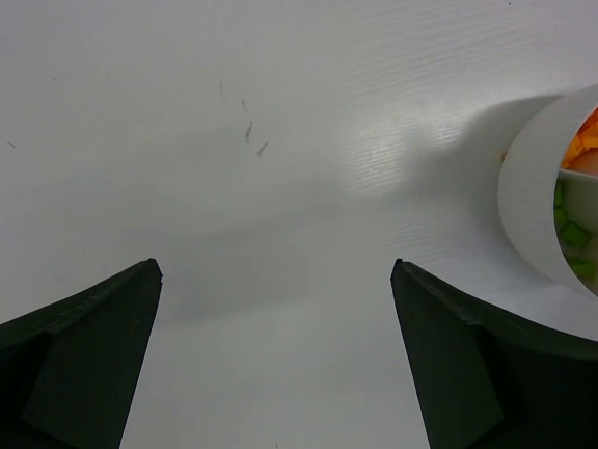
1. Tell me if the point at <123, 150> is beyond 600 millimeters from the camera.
Nope.
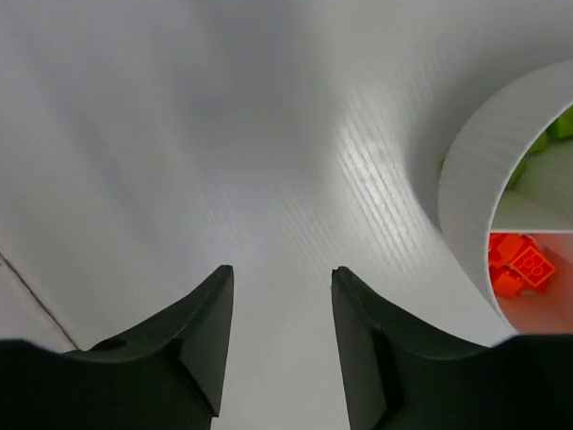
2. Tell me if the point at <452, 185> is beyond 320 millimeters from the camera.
Nope.
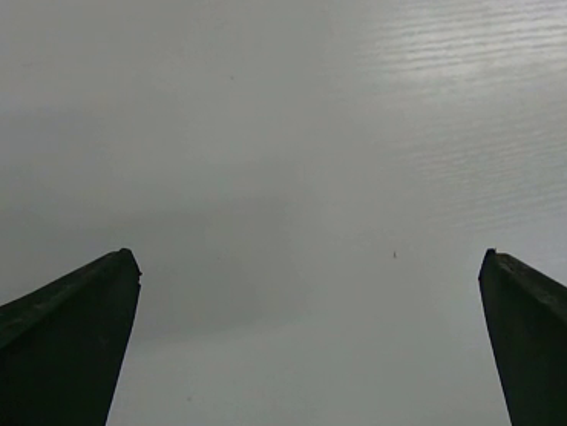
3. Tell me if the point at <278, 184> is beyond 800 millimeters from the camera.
Nope.
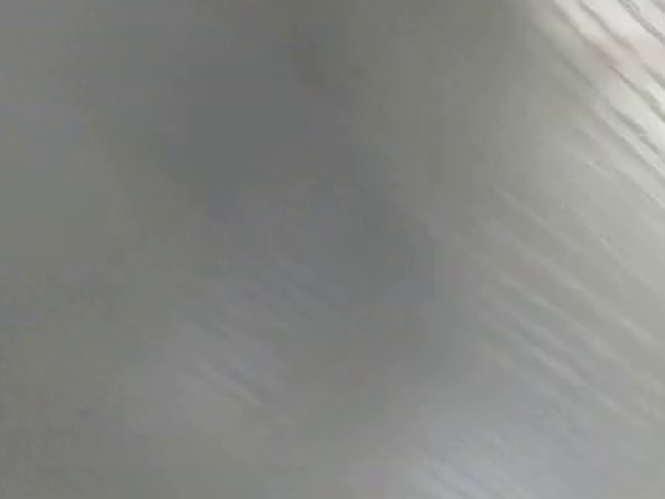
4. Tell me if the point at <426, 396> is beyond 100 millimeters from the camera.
Yep.
